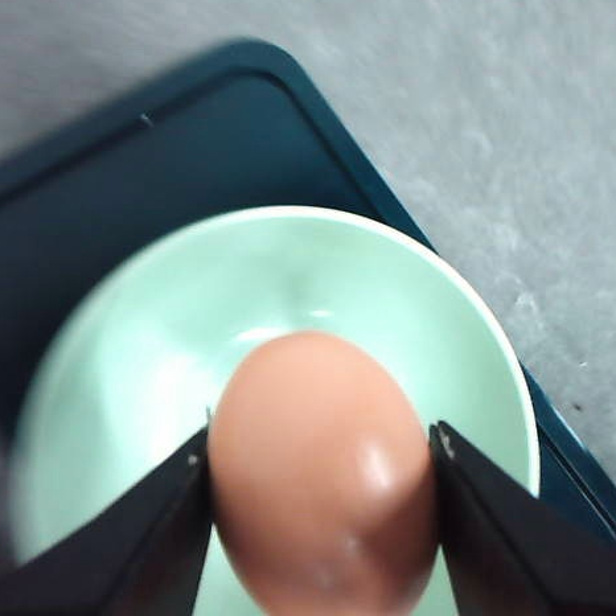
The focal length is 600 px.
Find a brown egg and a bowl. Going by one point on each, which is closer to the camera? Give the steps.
Brown egg: pixel (320, 456), depth: about 10.0 cm
Bowl: pixel (132, 374), depth: about 18.1 cm
Depths: 10.0 < 18.1
Closer to the camera: brown egg
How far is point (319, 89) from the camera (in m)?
0.246
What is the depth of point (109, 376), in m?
0.172
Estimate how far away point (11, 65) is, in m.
0.227
